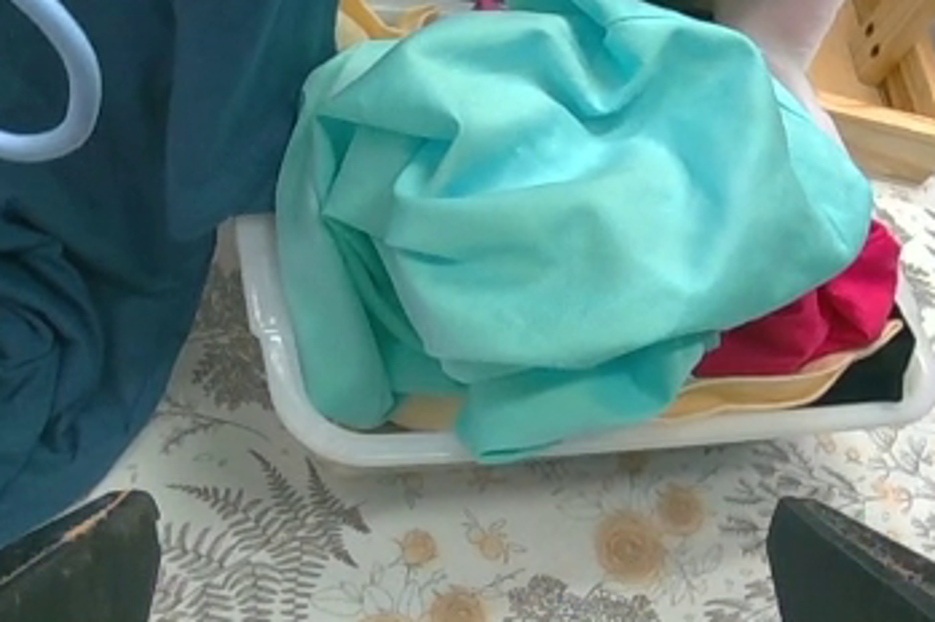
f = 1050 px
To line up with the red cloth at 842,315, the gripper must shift right.
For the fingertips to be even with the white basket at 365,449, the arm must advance 16.9 cm.
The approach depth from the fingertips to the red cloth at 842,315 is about 27.4 cm.
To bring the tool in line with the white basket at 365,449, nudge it left.
